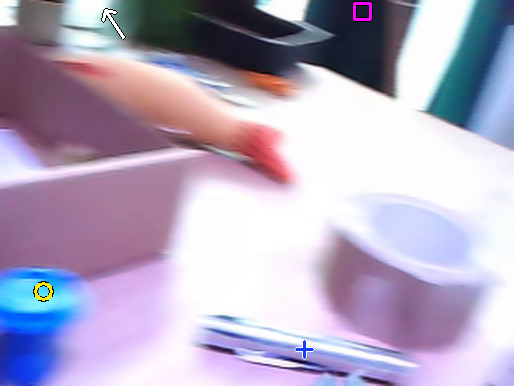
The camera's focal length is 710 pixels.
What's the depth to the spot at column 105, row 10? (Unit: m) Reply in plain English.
Close to 0.815 m.
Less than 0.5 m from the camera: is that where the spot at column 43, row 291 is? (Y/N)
Y
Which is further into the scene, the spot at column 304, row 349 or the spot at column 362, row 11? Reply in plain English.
The spot at column 362, row 11, it's more distant.
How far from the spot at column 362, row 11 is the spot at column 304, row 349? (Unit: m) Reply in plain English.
roughly 0.978 m
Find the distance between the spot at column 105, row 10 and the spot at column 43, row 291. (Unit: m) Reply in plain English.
Roughly 0.572 m in a straight line.
